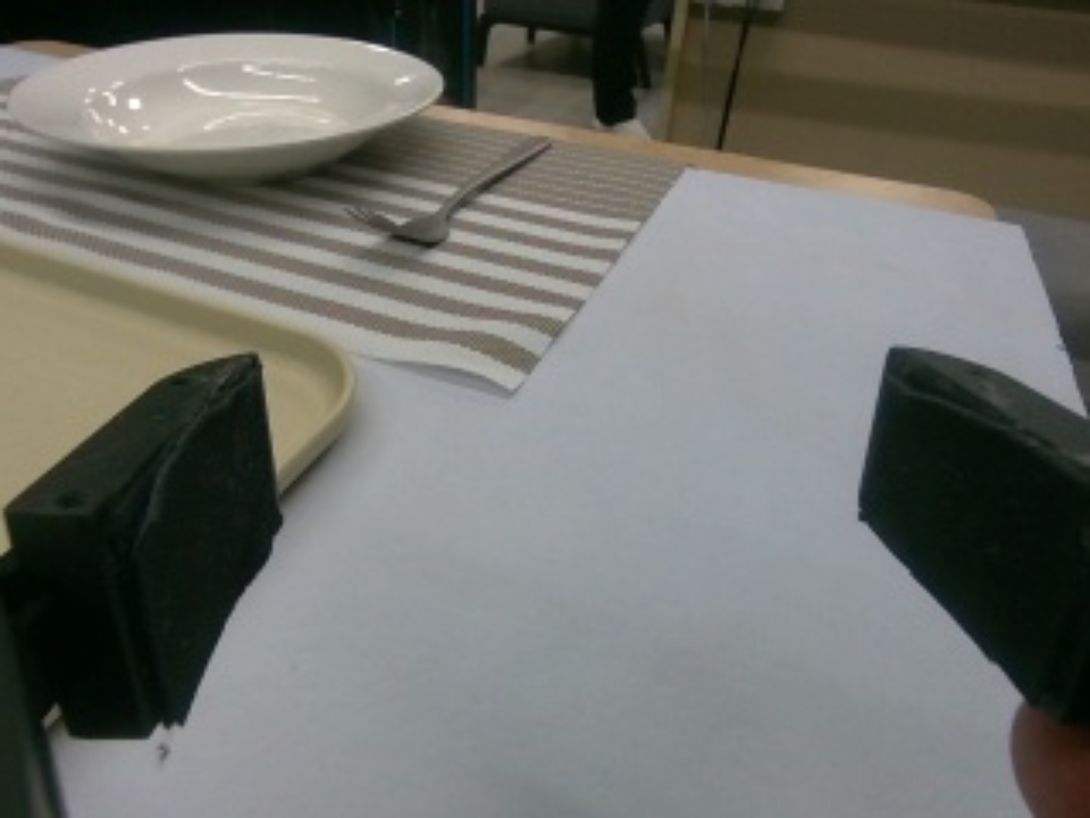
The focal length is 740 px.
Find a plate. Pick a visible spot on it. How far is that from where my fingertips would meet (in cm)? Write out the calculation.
Where the fingertips would meet: at (575, 451), depth ≈ 11.2 cm
Plate: at (223, 86), depth ≈ 44.4 cm
Forward = object depth - fingertip depth = 44.4 - 11.2 = 33.2 cm
Right of the fingertips ≈ -18.6 cm
Down from the fingertips ≈ -20.0 cm
Distance = sqrt(forward^2 + right^2 + down^2) = sqrt(33.2^2 + (-18.6)^2 + (-20.0)^2) = 43.0 cm
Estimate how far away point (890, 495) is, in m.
0.095
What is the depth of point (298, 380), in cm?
23.5
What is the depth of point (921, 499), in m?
0.090
